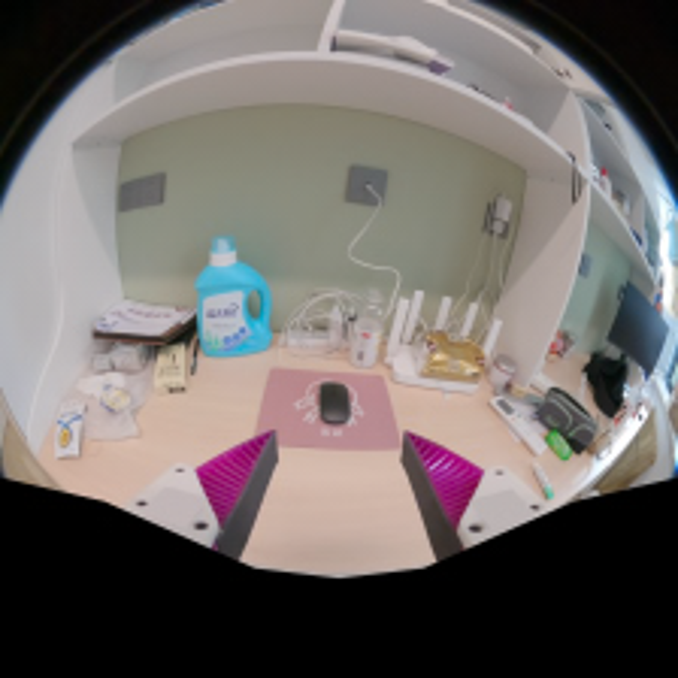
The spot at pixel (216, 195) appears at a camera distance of 51.7 cm.
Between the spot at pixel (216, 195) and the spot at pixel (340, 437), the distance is 60.2 cm.
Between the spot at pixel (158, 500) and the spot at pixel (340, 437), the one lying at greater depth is the spot at pixel (340, 437).
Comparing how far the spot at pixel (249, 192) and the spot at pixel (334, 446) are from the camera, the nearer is the spot at pixel (334, 446).
